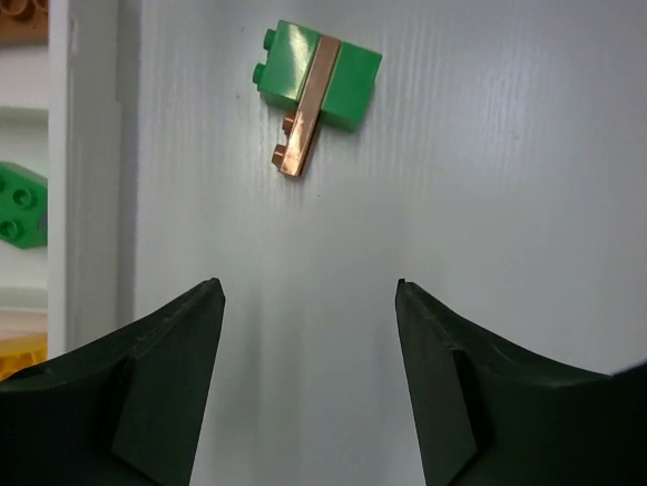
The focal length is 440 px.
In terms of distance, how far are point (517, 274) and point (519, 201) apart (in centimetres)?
3.9

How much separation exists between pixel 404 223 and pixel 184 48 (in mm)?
141

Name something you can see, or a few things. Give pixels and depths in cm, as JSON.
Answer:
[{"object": "yellow lego", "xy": [1, 361], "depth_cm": 20.4}, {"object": "reddish-brown lego", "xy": [7, 5], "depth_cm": 20.0}, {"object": "green lego", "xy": [7, 204], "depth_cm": 19.8}, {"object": "tray", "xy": [91, 138], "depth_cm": 18.1}]

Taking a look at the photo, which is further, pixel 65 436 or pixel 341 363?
pixel 341 363

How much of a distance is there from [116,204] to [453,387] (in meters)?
0.188

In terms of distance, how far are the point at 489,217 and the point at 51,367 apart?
202mm

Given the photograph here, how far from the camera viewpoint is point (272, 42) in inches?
7.36

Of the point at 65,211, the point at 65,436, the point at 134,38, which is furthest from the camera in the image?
the point at 134,38

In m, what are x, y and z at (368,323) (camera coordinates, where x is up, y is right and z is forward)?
(-0.042, 0.023, 0.229)

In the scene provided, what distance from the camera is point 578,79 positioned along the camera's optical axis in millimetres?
219

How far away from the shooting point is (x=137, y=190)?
22.0 centimetres

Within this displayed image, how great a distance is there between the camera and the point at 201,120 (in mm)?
218

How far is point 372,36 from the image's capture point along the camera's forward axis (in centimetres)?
21.5

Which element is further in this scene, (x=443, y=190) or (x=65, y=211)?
(x=443, y=190)

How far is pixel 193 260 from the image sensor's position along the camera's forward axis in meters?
0.224

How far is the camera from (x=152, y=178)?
8.66 inches

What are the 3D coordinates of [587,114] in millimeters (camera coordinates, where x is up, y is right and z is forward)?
(66, 136, 220)

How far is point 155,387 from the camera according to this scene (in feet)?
0.314
